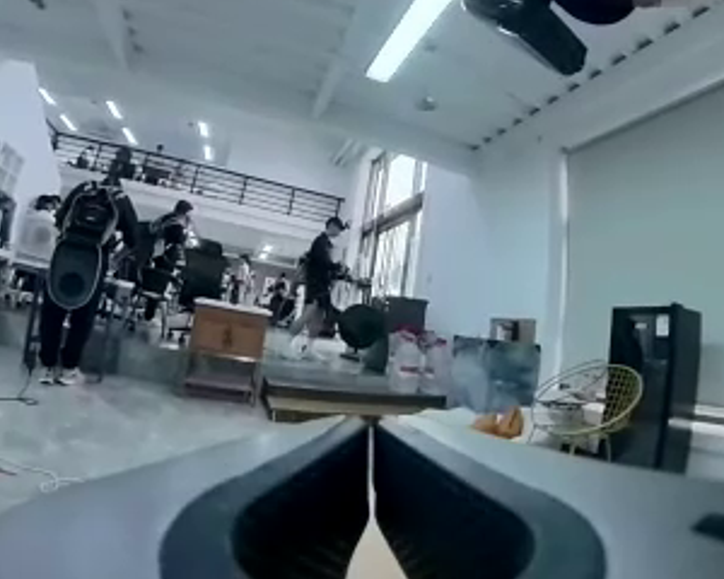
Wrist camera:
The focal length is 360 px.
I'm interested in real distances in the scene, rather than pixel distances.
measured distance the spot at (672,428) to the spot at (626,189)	1.85 m
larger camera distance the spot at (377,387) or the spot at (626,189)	The spot at (377,387)
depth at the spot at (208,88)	2.92 m
